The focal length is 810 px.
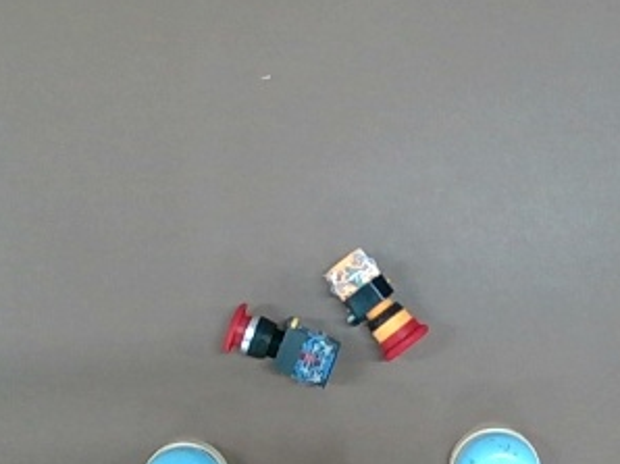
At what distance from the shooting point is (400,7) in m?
0.588

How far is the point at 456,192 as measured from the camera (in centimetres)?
57.7

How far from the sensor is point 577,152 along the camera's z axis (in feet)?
1.871

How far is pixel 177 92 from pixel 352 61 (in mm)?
128

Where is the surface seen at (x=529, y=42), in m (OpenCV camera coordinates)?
(0.156, -0.134, 0.578)

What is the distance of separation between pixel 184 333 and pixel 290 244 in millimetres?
102

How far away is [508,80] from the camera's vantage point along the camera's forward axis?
57.8cm

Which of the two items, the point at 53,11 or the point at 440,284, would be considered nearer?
the point at 440,284

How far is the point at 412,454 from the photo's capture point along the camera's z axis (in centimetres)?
57.0

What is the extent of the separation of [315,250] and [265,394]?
111 mm

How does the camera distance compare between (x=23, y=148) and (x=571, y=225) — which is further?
(x=23, y=148)

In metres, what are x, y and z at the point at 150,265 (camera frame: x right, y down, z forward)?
(-0.115, 0.025, 0.596)

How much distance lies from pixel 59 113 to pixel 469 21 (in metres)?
0.304

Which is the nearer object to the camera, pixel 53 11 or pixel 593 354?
pixel 593 354

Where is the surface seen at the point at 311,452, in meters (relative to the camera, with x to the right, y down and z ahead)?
(0.001, 0.161, 0.578)

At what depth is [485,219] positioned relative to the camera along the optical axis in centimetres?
57.4

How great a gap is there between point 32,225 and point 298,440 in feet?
0.823

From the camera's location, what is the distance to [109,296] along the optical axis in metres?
0.598

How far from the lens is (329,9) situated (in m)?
0.593

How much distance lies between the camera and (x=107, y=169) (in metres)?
0.603

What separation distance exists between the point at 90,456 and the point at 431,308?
0.901 ft
